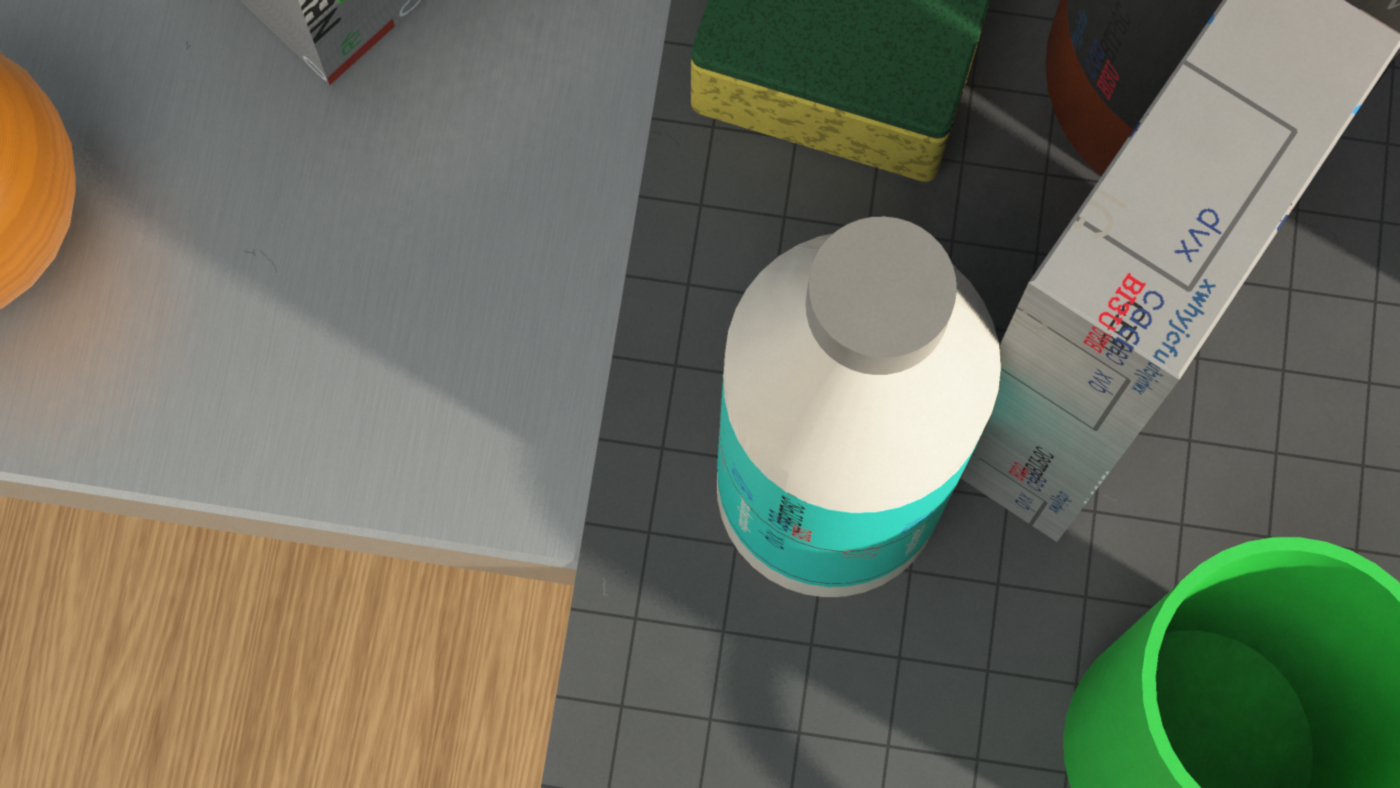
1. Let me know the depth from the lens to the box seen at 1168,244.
49.5 centimetres
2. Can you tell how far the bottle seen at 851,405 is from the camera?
50.1 centimetres
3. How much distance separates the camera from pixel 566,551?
64.6 centimetres
